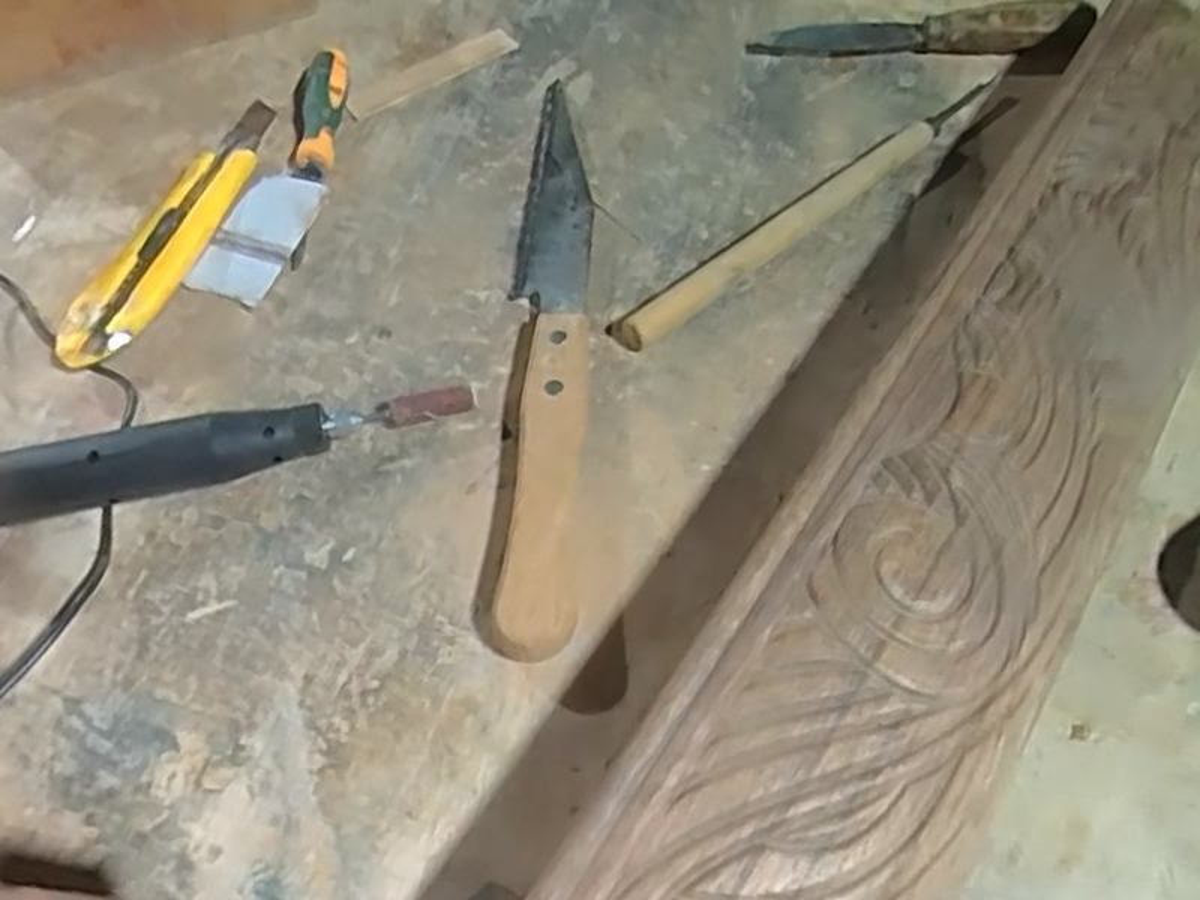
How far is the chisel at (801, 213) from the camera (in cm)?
40.0
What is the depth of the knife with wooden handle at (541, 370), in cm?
37.6
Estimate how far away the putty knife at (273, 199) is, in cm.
42.6
